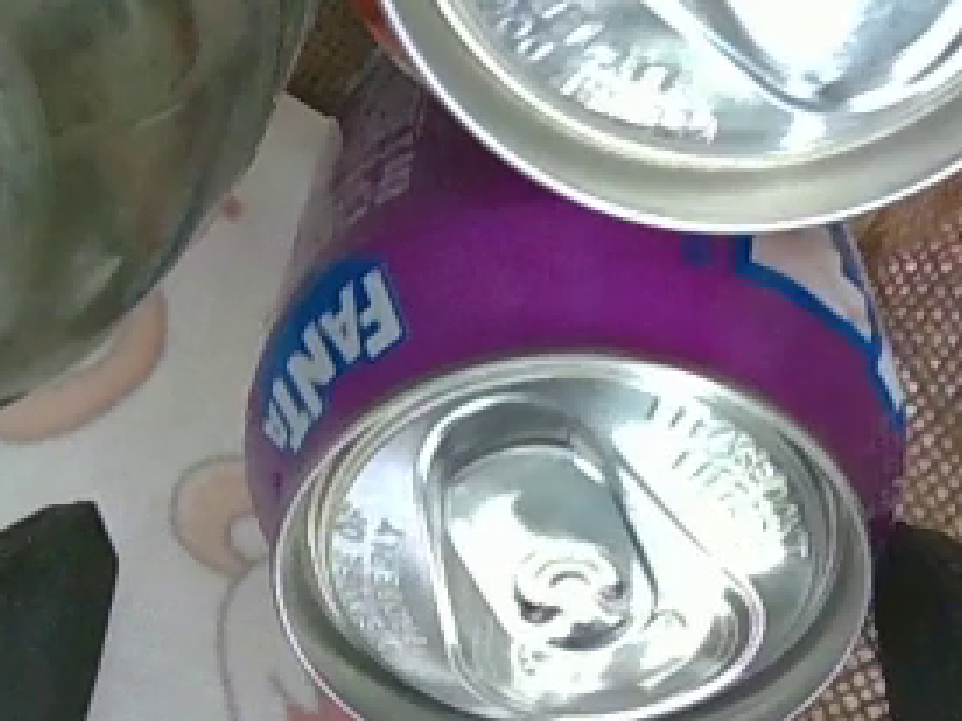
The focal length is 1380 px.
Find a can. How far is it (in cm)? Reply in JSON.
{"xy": [575, 449], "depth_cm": 11.3}
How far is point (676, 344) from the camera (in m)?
0.107
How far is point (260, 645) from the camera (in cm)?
14.5
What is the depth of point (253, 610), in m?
0.146
